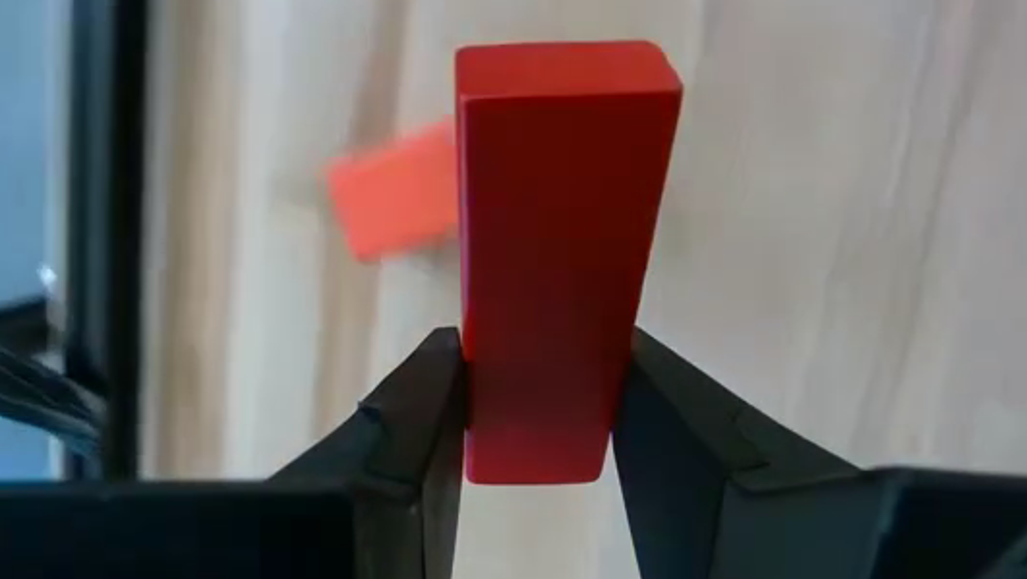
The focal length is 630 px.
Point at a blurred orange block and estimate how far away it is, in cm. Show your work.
Pixel: (389, 198)
Edge pixels: (385, 142), (419, 247)
Apparent size = √((419 - 385)² + (247 - 142)²) = 110 px
Real size ≈ 3.0 cm
Depth = focal length × real size / apparent size = 630 × 3.0 / 110 = 17.2 cm
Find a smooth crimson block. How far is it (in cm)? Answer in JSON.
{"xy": [561, 246], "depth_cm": 8.0}
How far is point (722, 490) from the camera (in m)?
0.067
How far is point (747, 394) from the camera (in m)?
0.183
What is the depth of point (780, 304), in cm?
17.7
